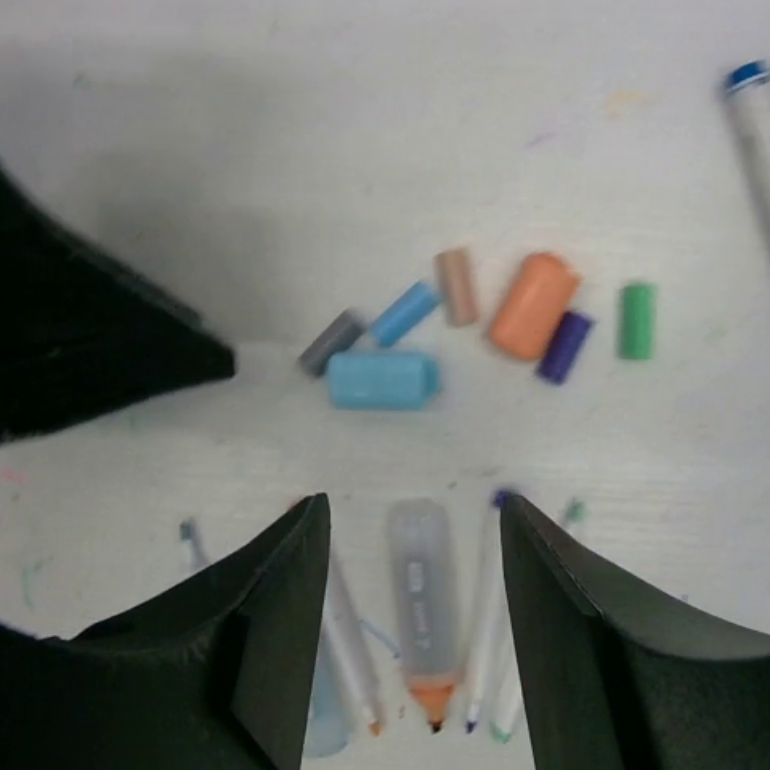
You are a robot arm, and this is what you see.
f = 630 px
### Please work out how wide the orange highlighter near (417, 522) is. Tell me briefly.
Side to side, the width of the orange highlighter near (417, 522) is about 24 mm.

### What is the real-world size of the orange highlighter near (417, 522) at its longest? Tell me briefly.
The real-world length of the orange highlighter near (417, 522) comes to approximately 103 mm.

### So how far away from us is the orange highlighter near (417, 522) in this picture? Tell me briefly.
Looking through the camera, the orange highlighter near (417, 522) is about 270 mm away.

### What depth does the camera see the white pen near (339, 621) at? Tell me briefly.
Relative to the camera, the white pen near (339, 621) sits at a depth of 276 mm.

